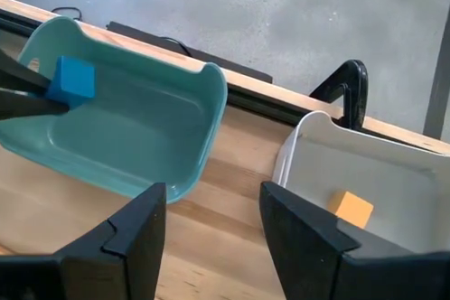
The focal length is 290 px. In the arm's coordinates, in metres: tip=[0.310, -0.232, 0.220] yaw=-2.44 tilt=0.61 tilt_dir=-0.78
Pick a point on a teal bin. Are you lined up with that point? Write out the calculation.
Teal bin: pixel (130, 142)
Going straight down, the gripper lands at: (211, 209)
Offset right in the image ~ -0.094 m
Offset up in the image ~ 0.077 m
Image right, in the arm's axes = (cos(yaw), sin(yaw)) = (cos(-2.44), sin(-2.44)) = (-0.764, -0.645)
Image up, in the arm's axes = (-sin(yaw), cos(yaw)) = (0.645, -0.764)
Move = offset right * image right + offset up * image up = -0.094 * (-0.764, -0.645) + 0.077 * (0.645, -0.764) = (0.121, 0.002) m
Target = tip + move = (0.310, -0.232) + (0.121, 0.002) = (0.431, -0.230) m
Length of the move = sqrt(0.121**2 + 0.002**2) = 0.121 m
Lined up (within 0.02 m)? 0.121 >= 0.02, so no
